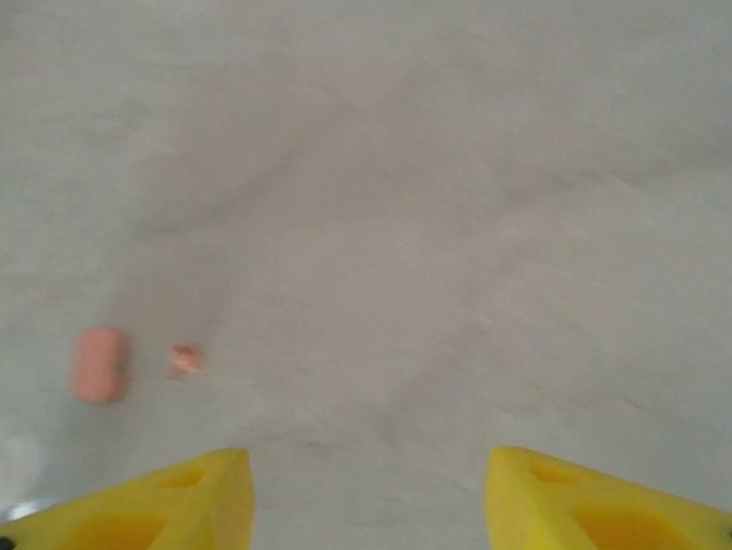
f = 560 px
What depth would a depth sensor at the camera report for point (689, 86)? 11.9 inches.
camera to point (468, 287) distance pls 13.4 inches.
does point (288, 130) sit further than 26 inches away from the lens No.
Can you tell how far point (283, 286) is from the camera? 15.7 inches.
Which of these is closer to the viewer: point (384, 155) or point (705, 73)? Point (705, 73).
